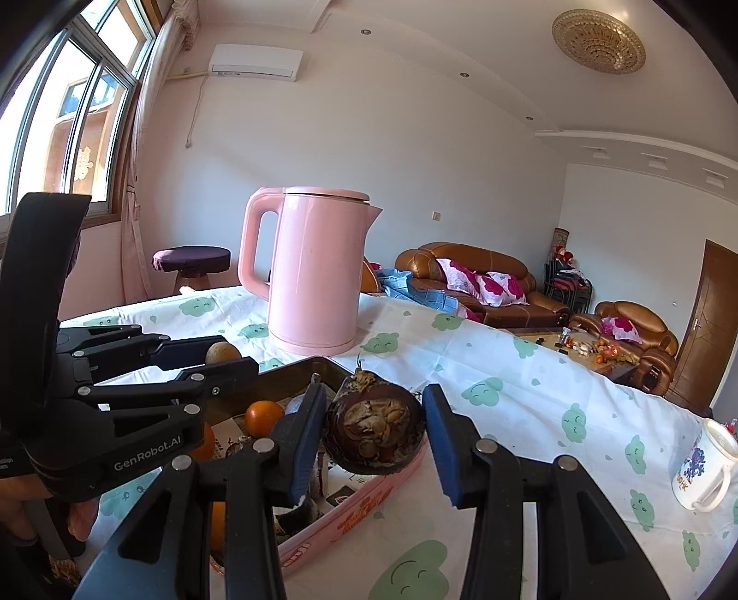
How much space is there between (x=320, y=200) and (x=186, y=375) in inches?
10.84

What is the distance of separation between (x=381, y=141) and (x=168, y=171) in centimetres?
195.6

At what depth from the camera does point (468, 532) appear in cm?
16.0

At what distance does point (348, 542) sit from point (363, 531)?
1.5 cm

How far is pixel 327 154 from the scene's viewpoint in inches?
86.21

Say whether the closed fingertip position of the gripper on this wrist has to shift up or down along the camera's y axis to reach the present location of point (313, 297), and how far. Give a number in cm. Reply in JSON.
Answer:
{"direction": "up", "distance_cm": 6.4}

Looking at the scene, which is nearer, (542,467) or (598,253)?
(542,467)

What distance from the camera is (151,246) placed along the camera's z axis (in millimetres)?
1819

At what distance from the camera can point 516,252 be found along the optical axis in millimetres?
3480

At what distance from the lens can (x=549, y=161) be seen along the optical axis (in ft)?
10.573

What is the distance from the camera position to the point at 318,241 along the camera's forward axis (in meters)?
0.348

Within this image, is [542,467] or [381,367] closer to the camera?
[542,467]

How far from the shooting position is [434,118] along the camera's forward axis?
241.2cm

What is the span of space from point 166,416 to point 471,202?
3.399 meters

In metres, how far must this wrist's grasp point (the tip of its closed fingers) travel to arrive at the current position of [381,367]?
0.254

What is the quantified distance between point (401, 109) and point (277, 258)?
2.767 metres

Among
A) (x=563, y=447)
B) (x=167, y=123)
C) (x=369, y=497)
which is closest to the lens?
(x=369, y=497)

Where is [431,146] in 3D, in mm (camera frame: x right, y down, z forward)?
(621, -1787, 2523)

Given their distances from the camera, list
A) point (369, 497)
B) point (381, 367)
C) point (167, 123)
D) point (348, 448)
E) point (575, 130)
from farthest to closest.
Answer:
1. point (575, 130)
2. point (167, 123)
3. point (381, 367)
4. point (369, 497)
5. point (348, 448)

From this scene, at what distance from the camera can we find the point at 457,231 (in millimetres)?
2995

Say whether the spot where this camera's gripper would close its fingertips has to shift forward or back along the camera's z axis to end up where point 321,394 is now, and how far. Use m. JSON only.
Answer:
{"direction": "back", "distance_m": 0.019}

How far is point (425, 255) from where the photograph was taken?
8.476ft

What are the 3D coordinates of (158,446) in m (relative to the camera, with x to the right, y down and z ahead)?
(-0.077, 0.046, 0.072)

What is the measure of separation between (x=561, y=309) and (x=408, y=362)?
3.305 metres

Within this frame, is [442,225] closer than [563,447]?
No

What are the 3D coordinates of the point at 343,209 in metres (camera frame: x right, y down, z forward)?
(-0.036, -0.136, 0.339)

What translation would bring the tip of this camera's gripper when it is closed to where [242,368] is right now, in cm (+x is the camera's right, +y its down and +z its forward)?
(-7.7, -0.7, 2.2)
